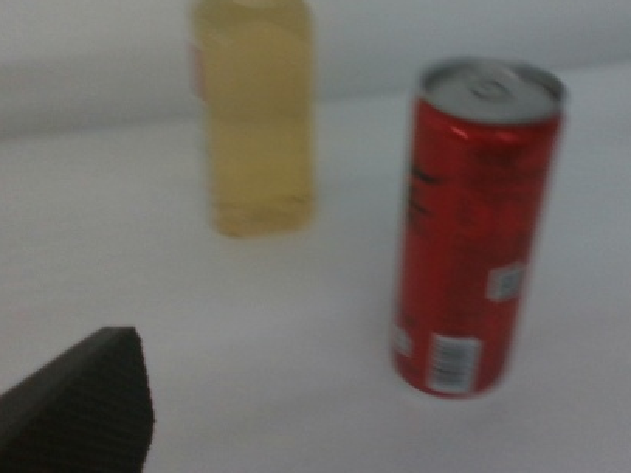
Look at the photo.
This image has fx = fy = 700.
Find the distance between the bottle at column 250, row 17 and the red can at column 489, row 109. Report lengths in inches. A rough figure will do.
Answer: 6 in.
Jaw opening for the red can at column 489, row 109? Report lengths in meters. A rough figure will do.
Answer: 0.05 m.
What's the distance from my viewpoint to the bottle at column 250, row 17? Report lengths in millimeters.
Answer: 342 mm.
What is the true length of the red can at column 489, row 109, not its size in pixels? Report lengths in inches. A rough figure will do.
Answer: 6 in.
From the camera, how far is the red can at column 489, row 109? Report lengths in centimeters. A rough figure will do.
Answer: 25 cm.
